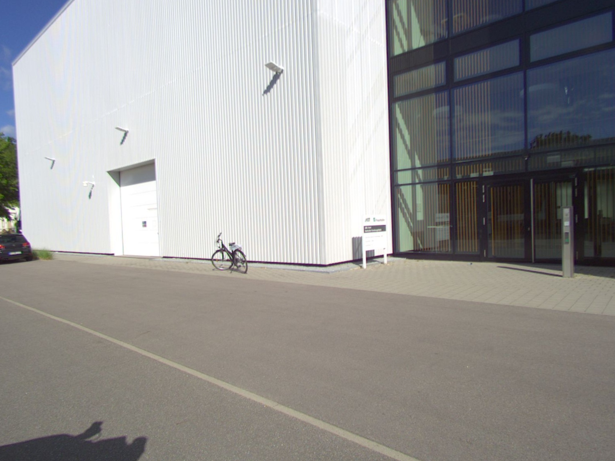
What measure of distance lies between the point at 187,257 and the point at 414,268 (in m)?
9.18

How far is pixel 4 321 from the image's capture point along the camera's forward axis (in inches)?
275

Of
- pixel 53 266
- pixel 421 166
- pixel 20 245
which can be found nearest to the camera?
pixel 421 166

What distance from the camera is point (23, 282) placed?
42.5 feet

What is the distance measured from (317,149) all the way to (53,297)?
780 cm

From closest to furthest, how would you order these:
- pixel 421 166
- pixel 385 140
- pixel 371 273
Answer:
1. pixel 371 273
2. pixel 385 140
3. pixel 421 166

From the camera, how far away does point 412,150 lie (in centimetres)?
1593

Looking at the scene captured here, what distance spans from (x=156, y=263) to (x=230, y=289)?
8.65m

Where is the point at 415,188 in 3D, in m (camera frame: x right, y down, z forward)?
(4.15, -1.56, 16.08)

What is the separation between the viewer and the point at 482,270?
10.6 m

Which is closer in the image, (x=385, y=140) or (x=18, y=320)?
(x=18, y=320)

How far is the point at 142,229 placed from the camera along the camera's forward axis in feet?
65.6

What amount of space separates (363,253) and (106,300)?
7638mm

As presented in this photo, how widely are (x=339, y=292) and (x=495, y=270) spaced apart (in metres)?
4.75

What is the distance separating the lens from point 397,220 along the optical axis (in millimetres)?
15007

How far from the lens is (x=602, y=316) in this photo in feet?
19.0

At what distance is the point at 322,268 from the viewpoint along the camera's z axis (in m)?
11.9

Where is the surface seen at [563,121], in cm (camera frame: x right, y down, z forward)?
(678, -281, 1128)

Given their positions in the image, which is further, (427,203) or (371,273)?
(427,203)

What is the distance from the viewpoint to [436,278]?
9570mm

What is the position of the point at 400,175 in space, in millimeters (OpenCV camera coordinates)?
(3305, -1912, 14865)

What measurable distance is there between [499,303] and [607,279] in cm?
361
